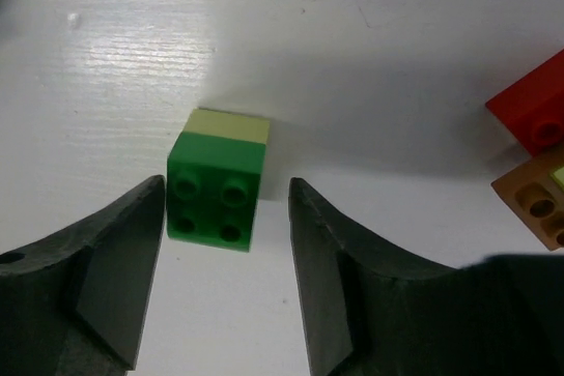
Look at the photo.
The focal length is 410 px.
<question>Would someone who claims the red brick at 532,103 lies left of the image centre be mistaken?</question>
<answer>yes</answer>
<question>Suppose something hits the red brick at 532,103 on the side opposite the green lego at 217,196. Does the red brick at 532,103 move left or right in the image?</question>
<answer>left</answer>
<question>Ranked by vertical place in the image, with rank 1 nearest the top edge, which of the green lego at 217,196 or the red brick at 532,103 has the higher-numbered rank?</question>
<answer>the green lego</answer>
